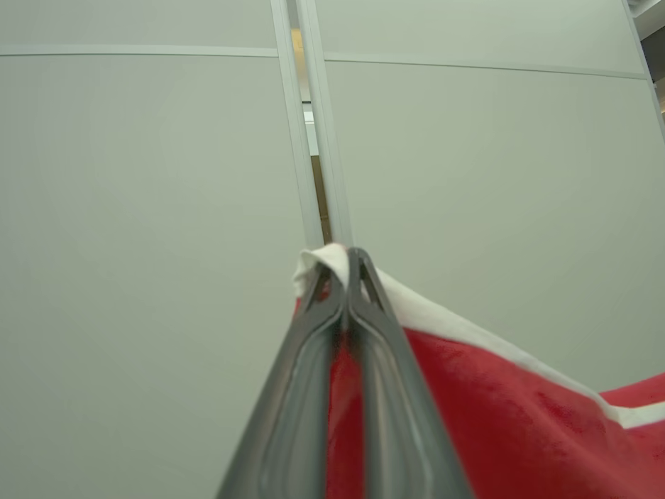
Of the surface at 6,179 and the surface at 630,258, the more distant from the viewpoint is the surface at 630,258.
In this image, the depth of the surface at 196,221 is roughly 52 cm.
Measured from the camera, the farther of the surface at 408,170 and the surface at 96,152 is the surface at 408,170.
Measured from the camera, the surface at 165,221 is 51 cm away.
